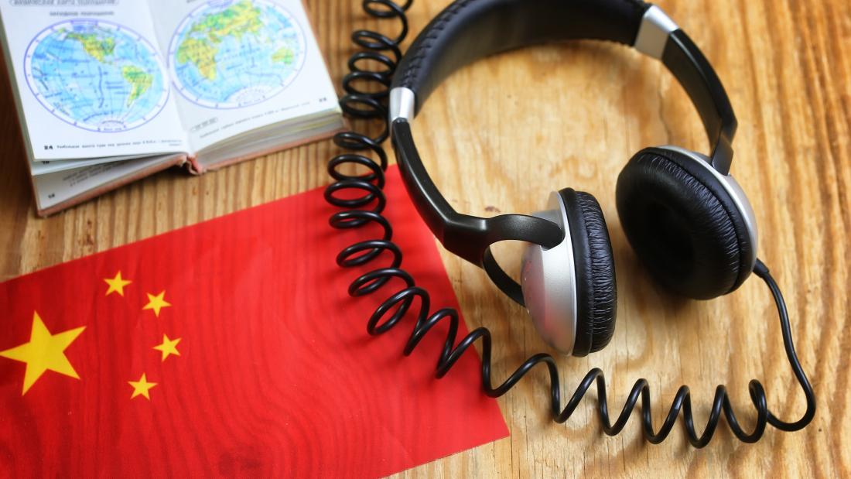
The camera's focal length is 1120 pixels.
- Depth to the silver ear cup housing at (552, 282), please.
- about 21.9 inches
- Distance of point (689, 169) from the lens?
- about 22.7 inches
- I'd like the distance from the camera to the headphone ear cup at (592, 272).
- about 21.8 inches
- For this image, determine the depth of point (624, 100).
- about 27.7 inches
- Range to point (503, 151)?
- about 26.9 inches
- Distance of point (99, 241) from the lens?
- about 26.1 inches
